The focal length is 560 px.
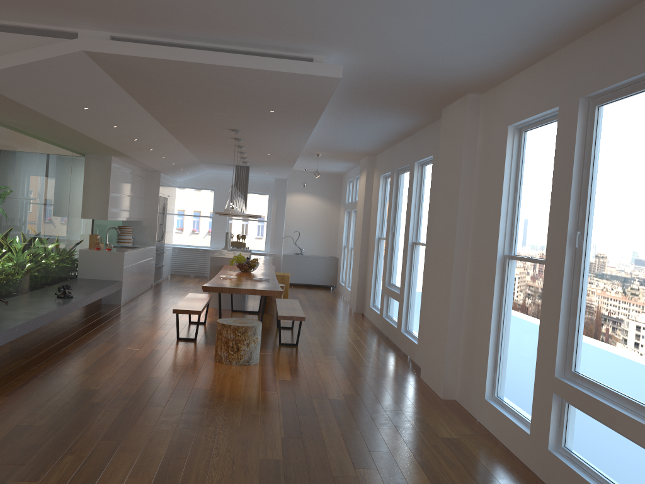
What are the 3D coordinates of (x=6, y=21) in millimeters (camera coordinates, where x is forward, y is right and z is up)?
(3891, -2200, 1538)

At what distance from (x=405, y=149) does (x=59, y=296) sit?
15.4 feet

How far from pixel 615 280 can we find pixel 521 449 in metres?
1.40

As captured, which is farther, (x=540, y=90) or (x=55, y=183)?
(x=55, y=183)

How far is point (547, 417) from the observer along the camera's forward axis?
3.43 metres

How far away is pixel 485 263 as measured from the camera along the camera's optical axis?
4534 millimetres

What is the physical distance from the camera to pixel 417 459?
3.60m

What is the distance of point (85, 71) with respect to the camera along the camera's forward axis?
4.25 metres

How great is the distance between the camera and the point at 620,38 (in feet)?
9.77

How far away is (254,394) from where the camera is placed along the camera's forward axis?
4682 millimetres

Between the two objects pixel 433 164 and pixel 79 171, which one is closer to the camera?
pixel 433 164

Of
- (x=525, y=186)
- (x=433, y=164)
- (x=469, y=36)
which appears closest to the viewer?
(x=469, y=36)

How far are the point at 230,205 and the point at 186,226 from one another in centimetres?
743

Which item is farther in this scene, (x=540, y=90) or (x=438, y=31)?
(x=540, y=90)

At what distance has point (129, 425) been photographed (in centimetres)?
381

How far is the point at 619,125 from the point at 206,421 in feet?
10.6

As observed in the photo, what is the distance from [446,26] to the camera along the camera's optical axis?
336cm

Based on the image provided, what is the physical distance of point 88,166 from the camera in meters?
8.49

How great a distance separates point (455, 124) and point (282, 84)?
175 centimetres

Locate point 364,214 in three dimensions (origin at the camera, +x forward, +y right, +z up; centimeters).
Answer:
(962, 72, 47)

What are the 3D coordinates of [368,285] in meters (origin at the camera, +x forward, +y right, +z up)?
(9.36, 0.76, -0.72)

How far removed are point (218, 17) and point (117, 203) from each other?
6.19 metres

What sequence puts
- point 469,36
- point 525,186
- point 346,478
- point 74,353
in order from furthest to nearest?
point 74,353, point 525,186, point 469,36, point 346,478
